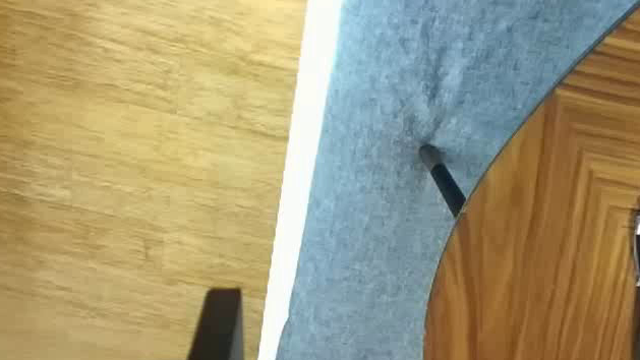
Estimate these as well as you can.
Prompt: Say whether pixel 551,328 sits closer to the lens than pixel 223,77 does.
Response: yes

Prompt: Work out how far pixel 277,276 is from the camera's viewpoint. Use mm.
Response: approximately 1131 millimeters

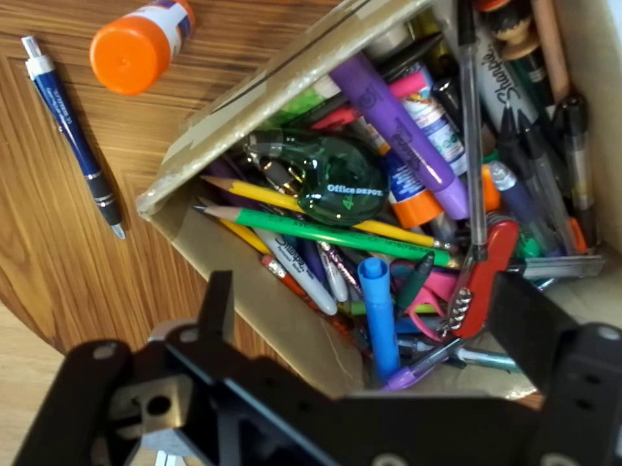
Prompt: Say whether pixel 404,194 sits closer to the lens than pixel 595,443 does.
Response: no

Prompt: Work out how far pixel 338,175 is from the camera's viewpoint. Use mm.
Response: approximately 251 millimeters

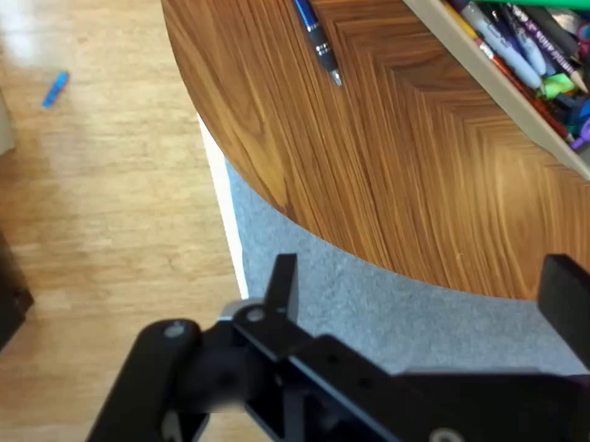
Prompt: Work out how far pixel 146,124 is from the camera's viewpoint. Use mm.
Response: approximately 1392 millimeters

